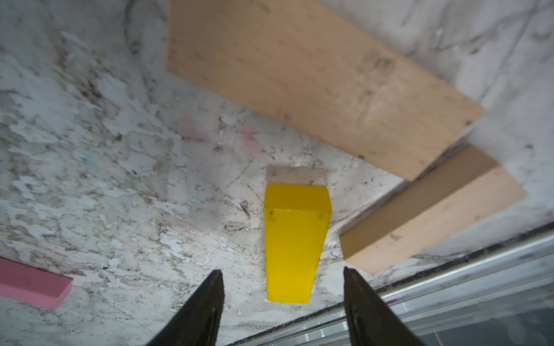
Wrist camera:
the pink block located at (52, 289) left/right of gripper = Left
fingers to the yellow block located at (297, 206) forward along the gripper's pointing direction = 6 mm
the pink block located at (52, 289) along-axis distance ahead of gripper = 35 mm
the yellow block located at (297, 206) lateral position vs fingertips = Right: 8 mm
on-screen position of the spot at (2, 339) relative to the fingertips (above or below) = Below
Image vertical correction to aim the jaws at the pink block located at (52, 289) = Down
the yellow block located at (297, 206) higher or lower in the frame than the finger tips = Higher
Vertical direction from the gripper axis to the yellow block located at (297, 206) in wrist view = Up
